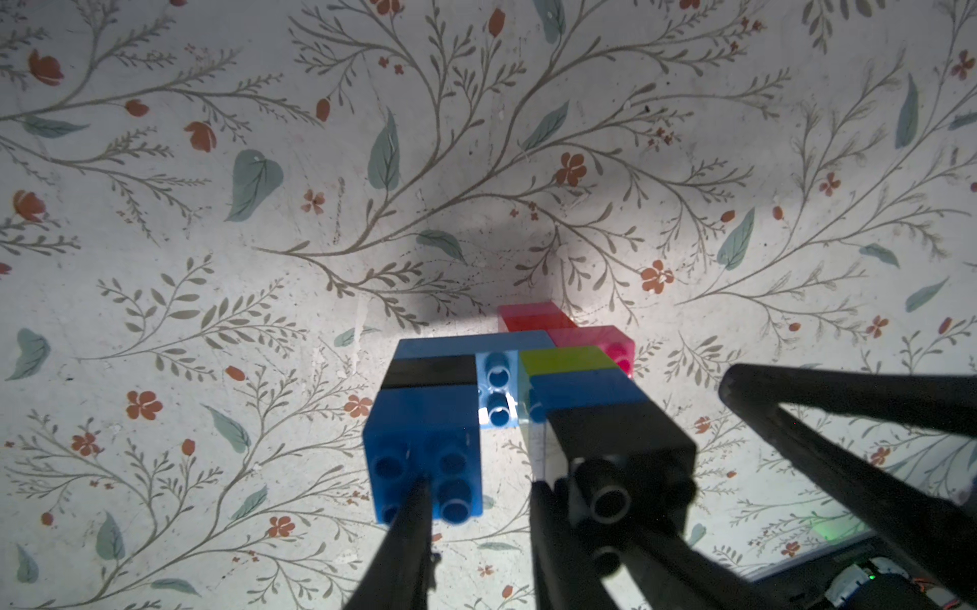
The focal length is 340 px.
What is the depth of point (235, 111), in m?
0.15
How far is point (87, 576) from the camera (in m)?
0.19
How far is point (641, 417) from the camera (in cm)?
8.8
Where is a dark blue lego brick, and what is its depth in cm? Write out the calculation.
Pixel: (422, 422)
Edge pixels: (366, 458), (479, 453)
Size in the image = √((479 - 366)² + (458 - 453)²) = 113 px
Real size ≈ 2.9 cm
Depth = focal length × real size / size in the image = 340 × 2.9 / 113 = 8.7 cm
